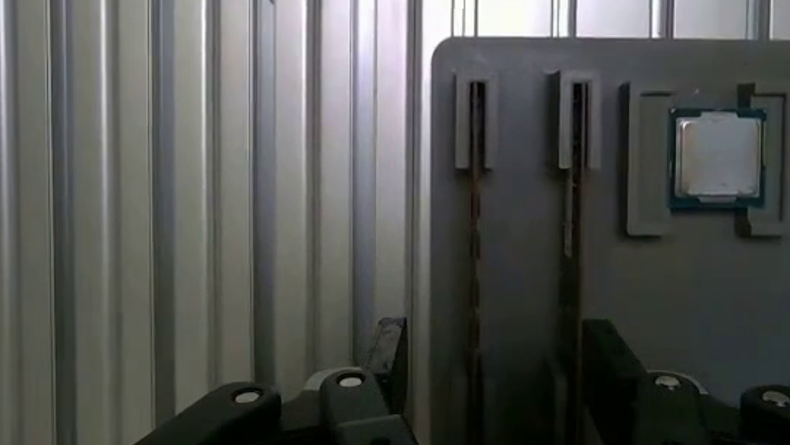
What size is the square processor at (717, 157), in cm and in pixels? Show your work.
True span ~ 3.6 cm
Edge pixels: (717, 110), (717, 207)
Span in pixels = 207 - 110 = 97 px
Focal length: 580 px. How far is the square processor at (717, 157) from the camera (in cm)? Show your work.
Distance = focal length * true span / span in pixels = 580 * 3.6 / 97 = 21.5 cm
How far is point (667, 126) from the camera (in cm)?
21.2
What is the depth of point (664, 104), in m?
0.214
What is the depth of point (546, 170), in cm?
22.2
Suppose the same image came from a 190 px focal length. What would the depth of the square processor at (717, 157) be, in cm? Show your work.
Distance = focal length * true span / span in pixels = 190 * 3.6 / 97 = 7.1 cm
